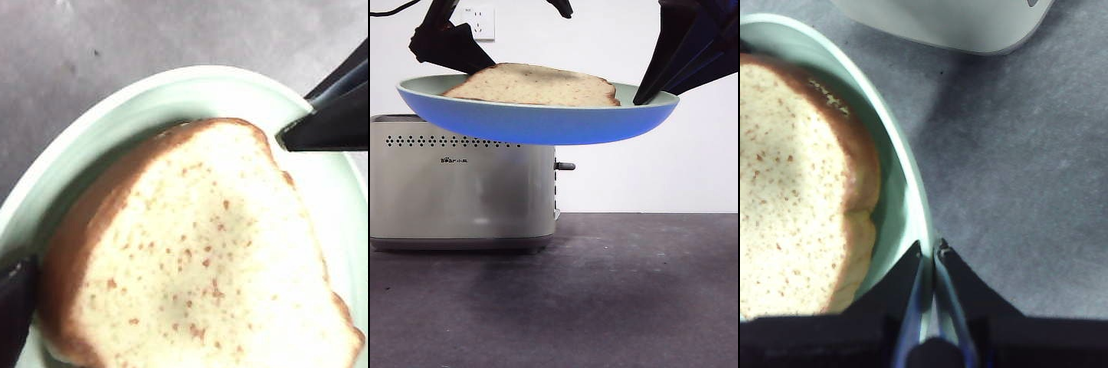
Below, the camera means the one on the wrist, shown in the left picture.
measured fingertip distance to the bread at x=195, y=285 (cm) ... 1.1
